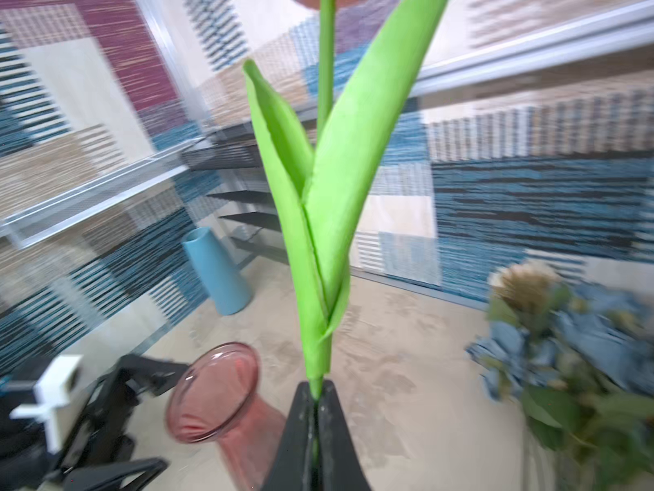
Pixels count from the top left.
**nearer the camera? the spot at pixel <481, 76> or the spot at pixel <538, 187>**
The spot at pixel <481, 76>

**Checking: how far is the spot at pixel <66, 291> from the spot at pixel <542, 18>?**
97.8 centimeters

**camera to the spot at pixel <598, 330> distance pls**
29.6 centimeters

